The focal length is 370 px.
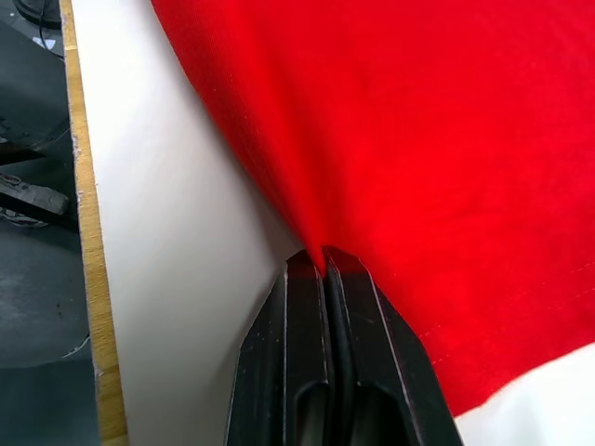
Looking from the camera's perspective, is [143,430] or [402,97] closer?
[143,430]

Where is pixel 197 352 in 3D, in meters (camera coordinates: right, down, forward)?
(-0.025, 0.032, 0.089)

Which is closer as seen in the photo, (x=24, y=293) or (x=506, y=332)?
(x=506, y=332)

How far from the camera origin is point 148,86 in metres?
0.12

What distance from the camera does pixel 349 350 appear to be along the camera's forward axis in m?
0.06

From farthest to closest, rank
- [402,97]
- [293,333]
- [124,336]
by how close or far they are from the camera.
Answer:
[402,97] > [124,336] > [293,333]

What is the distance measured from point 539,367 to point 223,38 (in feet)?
0.43

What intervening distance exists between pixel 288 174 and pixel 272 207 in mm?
10

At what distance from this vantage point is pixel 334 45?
0.13 m

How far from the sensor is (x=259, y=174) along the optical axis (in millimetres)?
104

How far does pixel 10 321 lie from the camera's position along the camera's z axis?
0.24 m

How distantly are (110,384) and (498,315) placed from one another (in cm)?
9.9

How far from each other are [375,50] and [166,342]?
0.385 feet

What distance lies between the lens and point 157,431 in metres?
0.08

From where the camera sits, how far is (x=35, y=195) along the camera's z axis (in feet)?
2.71

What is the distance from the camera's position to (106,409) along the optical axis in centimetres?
8.2

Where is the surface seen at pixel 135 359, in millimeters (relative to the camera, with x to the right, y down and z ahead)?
(-39, 33, 86)

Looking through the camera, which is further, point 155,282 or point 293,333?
point 155,282

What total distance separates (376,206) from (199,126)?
6.1 centimetres

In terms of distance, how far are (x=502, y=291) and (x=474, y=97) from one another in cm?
7.2

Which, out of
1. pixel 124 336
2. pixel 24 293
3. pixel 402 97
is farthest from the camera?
pixel 24 293

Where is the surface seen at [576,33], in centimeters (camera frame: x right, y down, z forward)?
(11.9, -8.0, 15.3)

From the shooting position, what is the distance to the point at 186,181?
109 millimetres
